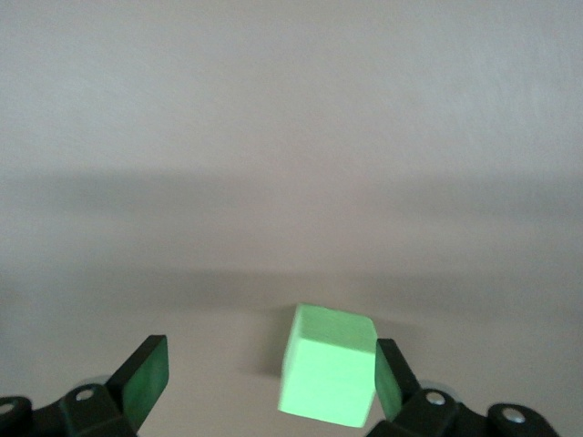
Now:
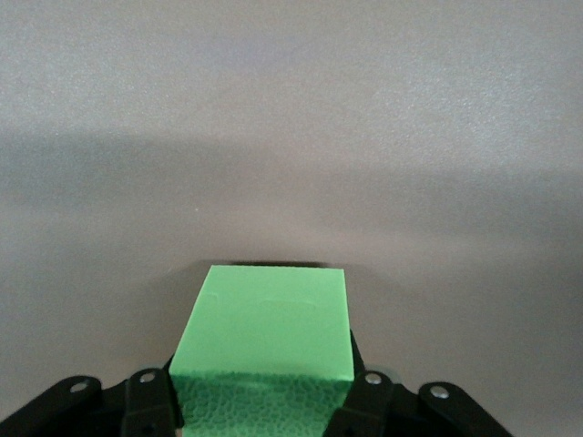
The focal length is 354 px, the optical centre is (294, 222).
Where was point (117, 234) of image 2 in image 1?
[244, 144]
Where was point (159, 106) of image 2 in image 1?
[270, 57]
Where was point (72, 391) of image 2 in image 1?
on the gripper
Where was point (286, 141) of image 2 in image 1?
[351, 73]
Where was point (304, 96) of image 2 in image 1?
[362, 43]
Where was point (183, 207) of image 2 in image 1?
[286, 122]
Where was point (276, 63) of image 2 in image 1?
[343, 23]
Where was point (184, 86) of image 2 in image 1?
[285, 43]
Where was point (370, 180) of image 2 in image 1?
[407, 95]
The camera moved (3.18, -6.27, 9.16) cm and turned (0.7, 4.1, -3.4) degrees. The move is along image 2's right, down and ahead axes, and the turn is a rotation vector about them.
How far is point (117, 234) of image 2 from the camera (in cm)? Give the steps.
In image 1: (244, 144)
Lens distortion: small
With the camera's turn undone = (244, 144) rotated by (-0.7, -4.1, 3.4) degrees = (223, 144)
Parallax in x = 223 - 117 = 106 px
Pixels from centre = 223 - 294 = -71 px
Depth = (focal length * move right - pixels from centre * move ahead) / parallax = (354 * 3.18 - (-71) * 9.16) / 106 = (1125.72 - (-650.36)) / 106 = 1776.08 / 106 = 16.8 cm
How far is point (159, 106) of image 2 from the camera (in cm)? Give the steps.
In image 1: (270, 57)
Lens distortion: small
With the camera's turn undone = (270, 57) rotated by (-0.7, -4.1, 3.4) degrees = (254, 59)
Parallax in x = 254 - 159 = 95 px
Pixels from centre = 254 - 294 = -40 px
Depth = (focal length * move right - pixels from centre * move ahead) / parallax = (354 * 3.18 - (-40) * 9.16) / 95 = (1125.72 - (-366.4)) / 95 = 1492.12 / 95 = 15.7 cm
